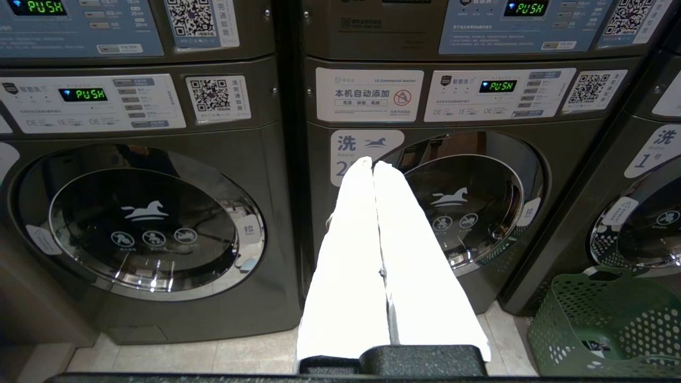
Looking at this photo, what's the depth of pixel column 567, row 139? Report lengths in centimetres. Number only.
78.5
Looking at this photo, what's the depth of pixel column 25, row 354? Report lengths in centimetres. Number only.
118.8
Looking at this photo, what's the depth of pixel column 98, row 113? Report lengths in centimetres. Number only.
62.2
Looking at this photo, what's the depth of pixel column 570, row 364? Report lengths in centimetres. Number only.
103.6
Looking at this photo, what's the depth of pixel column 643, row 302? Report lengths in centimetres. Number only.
116.8
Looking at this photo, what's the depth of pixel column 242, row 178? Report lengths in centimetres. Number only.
78.0
